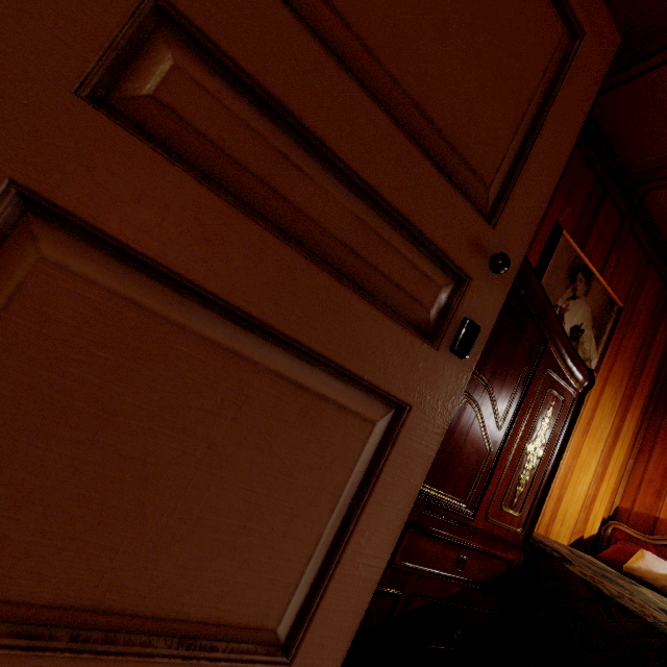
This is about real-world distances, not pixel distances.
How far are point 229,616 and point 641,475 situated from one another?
3.57 metres

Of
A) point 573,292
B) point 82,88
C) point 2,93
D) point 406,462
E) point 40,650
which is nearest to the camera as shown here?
point 2,93

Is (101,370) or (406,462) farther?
(406,462)

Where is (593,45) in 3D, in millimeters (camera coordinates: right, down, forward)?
(785, -870, 1007)

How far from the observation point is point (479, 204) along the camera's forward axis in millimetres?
880

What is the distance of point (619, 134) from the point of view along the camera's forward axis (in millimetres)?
2084

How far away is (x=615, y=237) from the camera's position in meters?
2.43

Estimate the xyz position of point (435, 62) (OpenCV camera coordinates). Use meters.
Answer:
(0.23, -0.62, 0.76)

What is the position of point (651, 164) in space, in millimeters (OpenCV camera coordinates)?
(2051, -1091, 2148)

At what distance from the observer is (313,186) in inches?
25.8

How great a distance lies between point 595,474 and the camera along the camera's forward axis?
260cm

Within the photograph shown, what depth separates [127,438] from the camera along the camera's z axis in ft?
1.81

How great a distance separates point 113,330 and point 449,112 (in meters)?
0.85

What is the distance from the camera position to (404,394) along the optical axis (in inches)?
31.6

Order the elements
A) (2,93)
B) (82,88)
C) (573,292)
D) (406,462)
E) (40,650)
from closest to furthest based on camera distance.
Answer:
1. (2,93)
2. (82,88)
3. (40,650)
4. (406,462)
5. (573,292)

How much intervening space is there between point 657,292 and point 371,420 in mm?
3357

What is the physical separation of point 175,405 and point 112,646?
43 centimetres

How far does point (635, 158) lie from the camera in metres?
2.17

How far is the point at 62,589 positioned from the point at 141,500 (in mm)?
163

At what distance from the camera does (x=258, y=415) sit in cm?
65

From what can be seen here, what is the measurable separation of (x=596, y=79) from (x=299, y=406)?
1.33 metres

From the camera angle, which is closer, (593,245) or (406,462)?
(406,462)

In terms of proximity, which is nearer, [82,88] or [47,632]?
[82,88]
